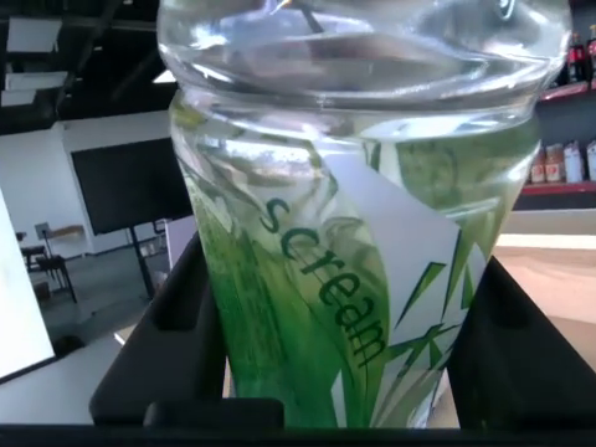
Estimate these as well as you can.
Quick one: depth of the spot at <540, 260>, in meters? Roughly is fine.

0.6 meters

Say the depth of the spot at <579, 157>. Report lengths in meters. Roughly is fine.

1.8 meters

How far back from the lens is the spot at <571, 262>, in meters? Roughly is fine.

0.6 meters

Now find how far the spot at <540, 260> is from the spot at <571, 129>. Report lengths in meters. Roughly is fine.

1.8 meters

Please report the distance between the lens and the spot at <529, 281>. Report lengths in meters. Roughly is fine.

0.6 meters

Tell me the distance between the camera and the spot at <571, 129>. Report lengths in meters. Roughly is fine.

2.0 meters

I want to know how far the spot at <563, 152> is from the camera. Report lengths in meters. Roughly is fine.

1.9 meters

